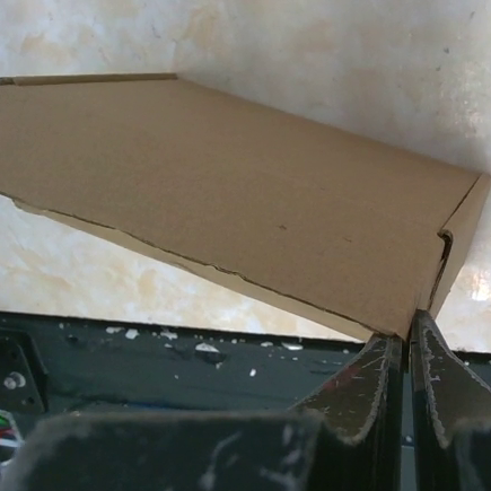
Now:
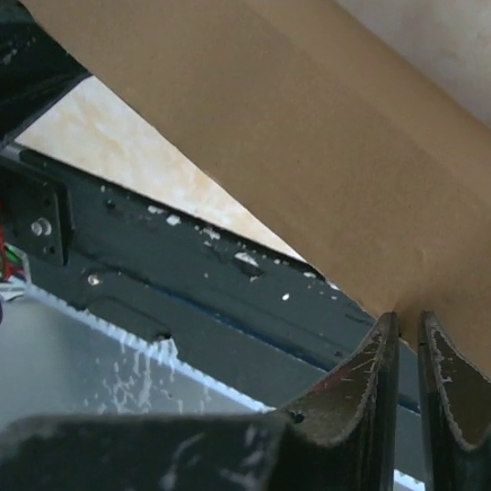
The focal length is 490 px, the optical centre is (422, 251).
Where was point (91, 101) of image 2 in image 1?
[30, 247]
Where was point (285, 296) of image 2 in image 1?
[251, 372]
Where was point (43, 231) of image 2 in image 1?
[17, 385]
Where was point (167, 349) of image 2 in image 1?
hidden
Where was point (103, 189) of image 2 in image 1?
[61, 325]
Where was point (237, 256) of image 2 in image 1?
[198, 348]
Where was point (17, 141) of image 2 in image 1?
out of view
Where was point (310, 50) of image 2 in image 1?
[162, 133]
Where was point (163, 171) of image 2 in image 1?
[110, 290]
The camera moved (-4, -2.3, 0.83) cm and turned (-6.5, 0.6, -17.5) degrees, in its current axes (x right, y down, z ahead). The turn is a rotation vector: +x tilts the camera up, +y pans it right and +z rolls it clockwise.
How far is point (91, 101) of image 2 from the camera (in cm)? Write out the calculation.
Match in image 1: (30, 247)
Lens distortion: too large to triangulate
Estimated depth ≈ 31.9 cm
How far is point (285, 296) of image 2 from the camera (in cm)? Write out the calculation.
Match in image 1: (251, 372)
Lens distortion: small
With the camera's turn undone = (251, 372) rotated by (6.5, -0.6, 17.5) degrees = (228, 259)
Parallax in x = 228 - 285 = -57 px
Pixels from centre = 228 - 422 = -194 px
Depth = (focal length * move right - pixels from centre * move ahead) / parallax = (490 * (-4) - (-194) * 0.83) / (-57) = (-1960 - (-161.02)) / (-57) = -1798.98 / (-57) = 31.6 cm
